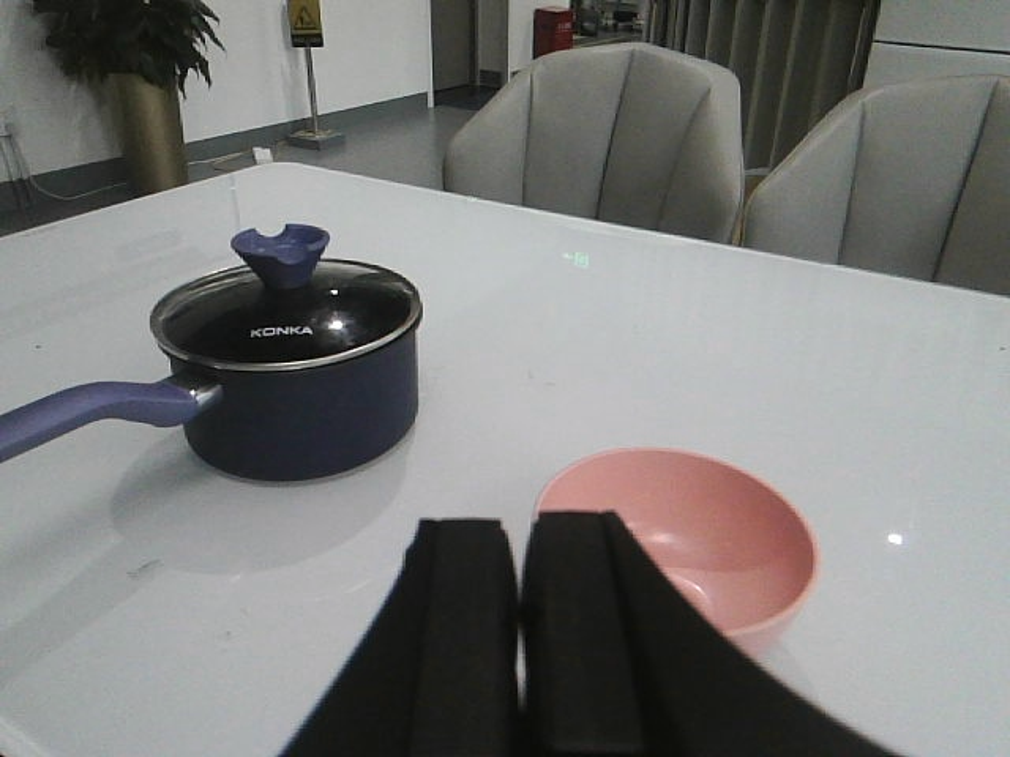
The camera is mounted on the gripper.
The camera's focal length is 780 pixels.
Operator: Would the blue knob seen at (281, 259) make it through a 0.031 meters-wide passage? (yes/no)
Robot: No.
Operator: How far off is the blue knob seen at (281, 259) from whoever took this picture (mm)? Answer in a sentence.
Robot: In camera coordinates, the blue knob seen at (281, 259) has a depth of 484 millimeters.
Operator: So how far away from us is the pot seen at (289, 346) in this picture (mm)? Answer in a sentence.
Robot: The estimated depth of the pot seen at (289, 346) from the camera is 465 millimeters.
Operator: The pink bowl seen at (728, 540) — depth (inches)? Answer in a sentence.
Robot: Seen from the camera, the pink bowl seen at (728, 540) lies at a depth of 16.6 inches.
